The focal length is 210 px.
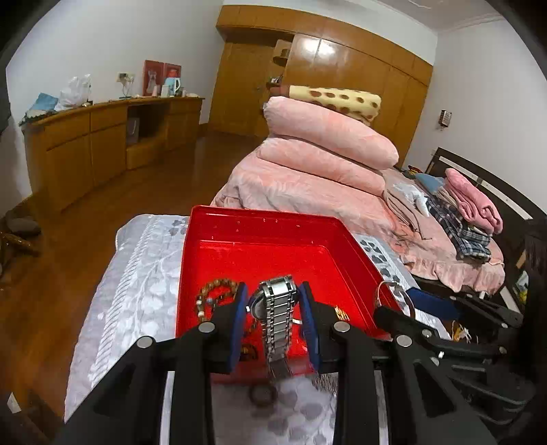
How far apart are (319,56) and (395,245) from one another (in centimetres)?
302.2

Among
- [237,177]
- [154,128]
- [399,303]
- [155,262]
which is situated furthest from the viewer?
[154,128]

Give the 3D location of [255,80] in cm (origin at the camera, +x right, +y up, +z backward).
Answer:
(-31.5, 260.5, -290.6)

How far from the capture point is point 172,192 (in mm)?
1374

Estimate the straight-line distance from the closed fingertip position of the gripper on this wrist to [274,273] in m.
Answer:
0.183

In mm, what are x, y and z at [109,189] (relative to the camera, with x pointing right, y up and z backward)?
(-1212, 320, -1173)

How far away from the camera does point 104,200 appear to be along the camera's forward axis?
1.072m

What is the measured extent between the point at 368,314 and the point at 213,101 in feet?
13.355

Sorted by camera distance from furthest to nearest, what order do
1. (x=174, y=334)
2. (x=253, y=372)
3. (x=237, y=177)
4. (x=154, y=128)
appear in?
1. (x=154, y=128)
2. (x=237, y=177)
3. (x=174, y=334)
4. (x=253, y=372)

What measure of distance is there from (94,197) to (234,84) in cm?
311.7

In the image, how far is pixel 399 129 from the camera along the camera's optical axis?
263.6cm

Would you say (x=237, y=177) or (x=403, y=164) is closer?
(x=237, y=177)

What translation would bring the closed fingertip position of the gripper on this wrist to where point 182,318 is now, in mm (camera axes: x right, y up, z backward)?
(-83, -43, -37)

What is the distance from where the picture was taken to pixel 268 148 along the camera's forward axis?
884mm

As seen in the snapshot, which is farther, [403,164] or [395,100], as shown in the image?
[403,164]

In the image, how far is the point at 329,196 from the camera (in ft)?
2.590

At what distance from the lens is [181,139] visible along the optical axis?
209.9cm

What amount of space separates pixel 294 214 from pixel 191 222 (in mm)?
159

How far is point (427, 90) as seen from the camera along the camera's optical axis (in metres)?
2.136

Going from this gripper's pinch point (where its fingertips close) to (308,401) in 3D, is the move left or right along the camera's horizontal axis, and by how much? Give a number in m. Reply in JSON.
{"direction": "right", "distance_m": 0.037}

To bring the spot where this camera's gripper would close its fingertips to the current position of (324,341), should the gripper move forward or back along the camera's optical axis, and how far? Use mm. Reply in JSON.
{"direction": "back", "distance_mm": 58}

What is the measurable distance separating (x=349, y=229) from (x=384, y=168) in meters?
0.388

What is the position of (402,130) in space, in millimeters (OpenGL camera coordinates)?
(2071, 1655, -2635)

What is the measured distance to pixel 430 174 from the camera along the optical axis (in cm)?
206.9

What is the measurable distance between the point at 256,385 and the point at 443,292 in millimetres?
1162

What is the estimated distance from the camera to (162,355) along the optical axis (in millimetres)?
64
